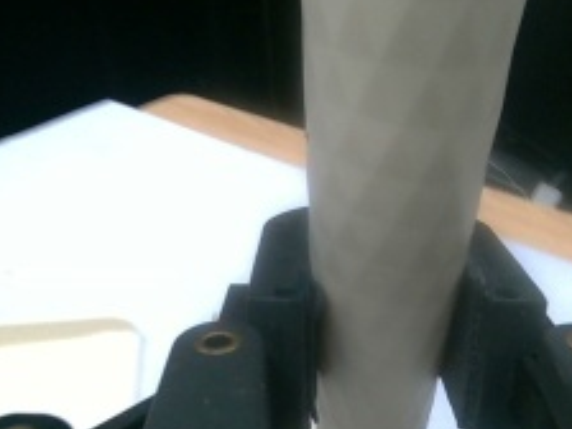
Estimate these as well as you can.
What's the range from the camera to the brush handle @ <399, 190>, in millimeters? 68 mm
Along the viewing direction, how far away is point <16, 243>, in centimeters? 40.1 cm
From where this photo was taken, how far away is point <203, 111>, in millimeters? 642 mm
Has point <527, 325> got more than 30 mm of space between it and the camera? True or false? True
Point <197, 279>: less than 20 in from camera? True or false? True
